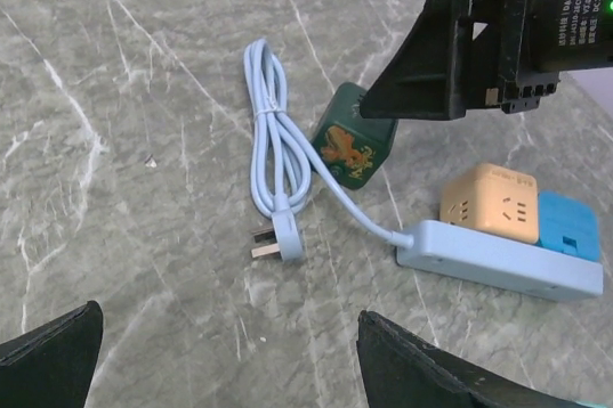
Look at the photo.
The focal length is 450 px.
<question>Exercise: find the lateral displacement from the fingertips to the bright blue plug block at (569,222). [centimetres]</question>
<answer>right 27.9 cm</answer>
<question>On which side, left or right, of the fingers is the dark green cube adapter at (353,145)?</question>
<answer>right</answer>
<question>depth of the tan cube plug at (492,198)
[centimetres]</question>
<answer>roughly 34.2 cm</answer>
